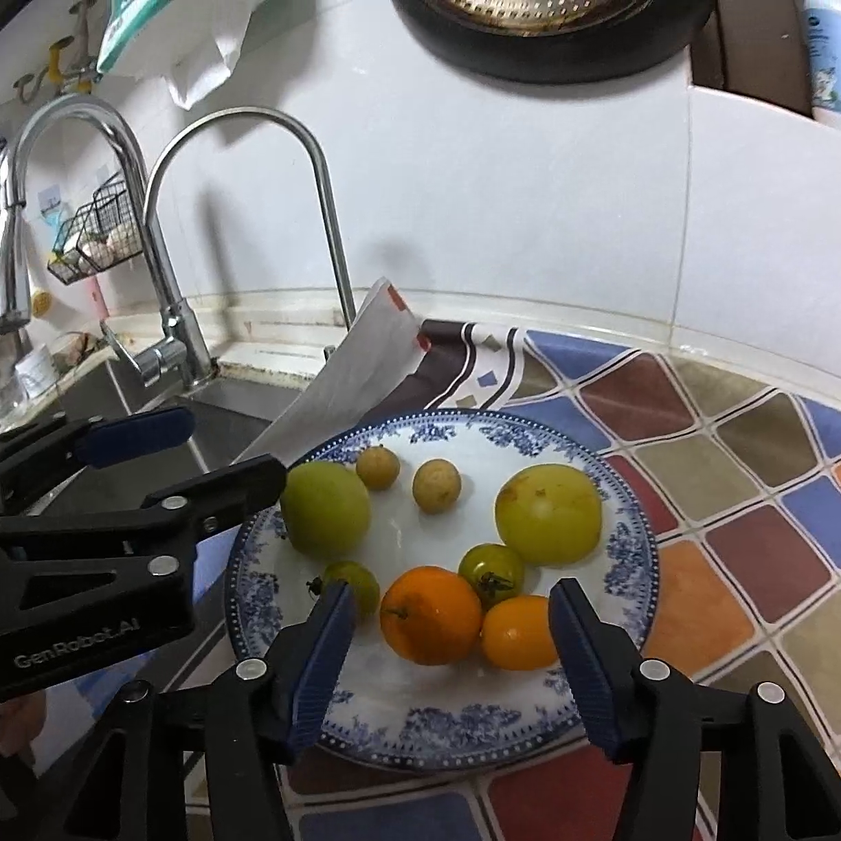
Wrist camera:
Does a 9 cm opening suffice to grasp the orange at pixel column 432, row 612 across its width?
Yes.

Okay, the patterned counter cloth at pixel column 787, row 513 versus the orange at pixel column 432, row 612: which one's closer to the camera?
Depth-wise, of the patterned counter cloth at pixel column 787, row 513 and the orange at pixel column 432, row 612, the nearer is the orange.

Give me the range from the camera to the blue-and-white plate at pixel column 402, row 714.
The distance between the lens and the blue-and-white plate at pixel column 402, row 714 is 14.6 cm.

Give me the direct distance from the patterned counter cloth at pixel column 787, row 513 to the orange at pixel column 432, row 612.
Straight-line distance, the patterned counter cloth at pixel column 787, row 513 to the orange at pixel column 432, row 612: 23.0 cm.

